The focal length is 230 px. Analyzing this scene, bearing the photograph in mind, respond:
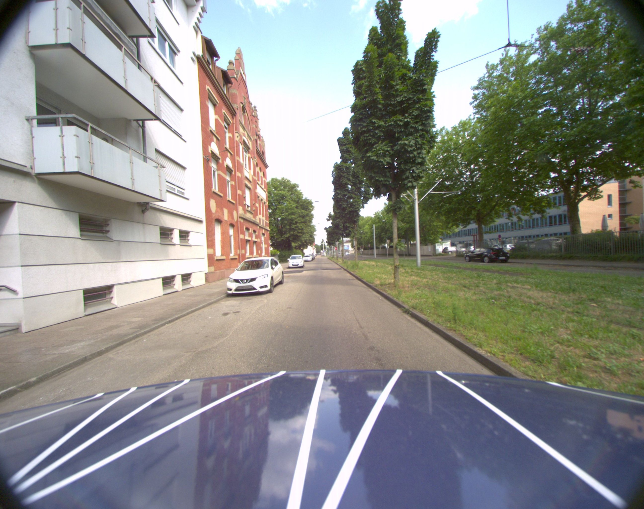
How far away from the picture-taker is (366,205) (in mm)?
19338

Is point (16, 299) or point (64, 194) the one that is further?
point (64, 194)

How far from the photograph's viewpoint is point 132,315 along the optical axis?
22.2ft

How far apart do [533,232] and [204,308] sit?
191ft

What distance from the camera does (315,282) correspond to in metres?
12.7

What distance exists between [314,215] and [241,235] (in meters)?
31.0

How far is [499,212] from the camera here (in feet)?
99.6

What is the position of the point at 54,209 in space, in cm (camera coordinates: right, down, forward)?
(-655, -116, 550)

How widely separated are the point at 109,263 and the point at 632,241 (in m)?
28.3

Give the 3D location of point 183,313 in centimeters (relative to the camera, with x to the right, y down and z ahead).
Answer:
(-421, 170, 681)

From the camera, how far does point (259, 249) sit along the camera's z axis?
22891mm

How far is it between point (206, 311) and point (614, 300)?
37.3 ft

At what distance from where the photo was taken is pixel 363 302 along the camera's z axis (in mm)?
7533

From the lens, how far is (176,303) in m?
8.26

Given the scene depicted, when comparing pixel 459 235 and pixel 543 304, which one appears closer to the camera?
pixel 543 304

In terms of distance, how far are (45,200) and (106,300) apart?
10.1 feet

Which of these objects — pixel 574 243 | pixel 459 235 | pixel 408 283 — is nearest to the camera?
pixel 408 283

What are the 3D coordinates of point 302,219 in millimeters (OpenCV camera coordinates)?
(-3979, -7196, 43962)

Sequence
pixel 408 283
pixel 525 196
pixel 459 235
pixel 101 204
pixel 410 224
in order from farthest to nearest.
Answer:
pixel 459 235 → pixel 410 224 → pixel 525 196 → pixel 408 283 → pixel 101 204

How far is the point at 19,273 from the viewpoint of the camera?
4.83 m

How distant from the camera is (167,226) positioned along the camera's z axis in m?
9.59

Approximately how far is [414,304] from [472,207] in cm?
3063
